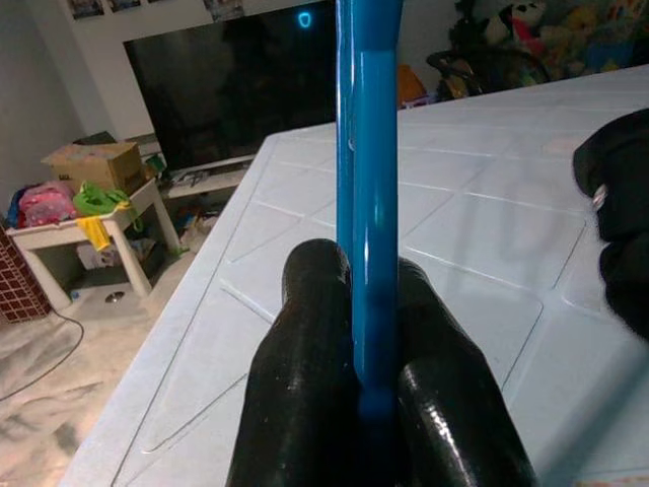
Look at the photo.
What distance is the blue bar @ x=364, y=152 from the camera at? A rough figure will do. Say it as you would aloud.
six centimetres
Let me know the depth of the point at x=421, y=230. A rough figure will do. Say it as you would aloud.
thirty-three centimetres
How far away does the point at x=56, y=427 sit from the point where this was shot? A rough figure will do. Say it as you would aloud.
one hundred eighteen centimetres
